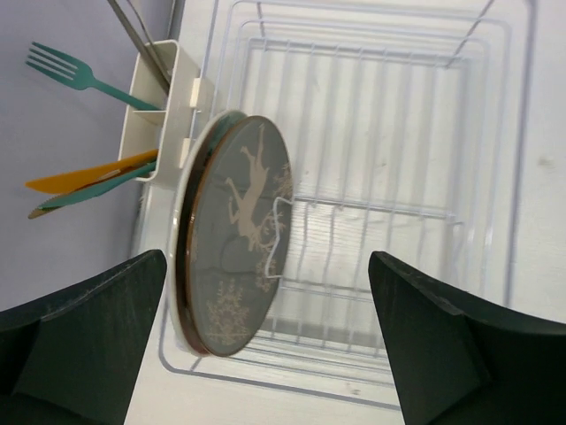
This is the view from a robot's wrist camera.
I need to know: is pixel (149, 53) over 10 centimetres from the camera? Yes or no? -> yes
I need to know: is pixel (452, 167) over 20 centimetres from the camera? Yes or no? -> yes
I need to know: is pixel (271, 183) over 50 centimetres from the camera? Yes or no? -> no
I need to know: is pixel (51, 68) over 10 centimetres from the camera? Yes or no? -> yes
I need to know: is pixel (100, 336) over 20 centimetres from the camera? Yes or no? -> no
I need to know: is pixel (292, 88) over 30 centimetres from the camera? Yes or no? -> yes
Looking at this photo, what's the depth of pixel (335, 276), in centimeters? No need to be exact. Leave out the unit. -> 42
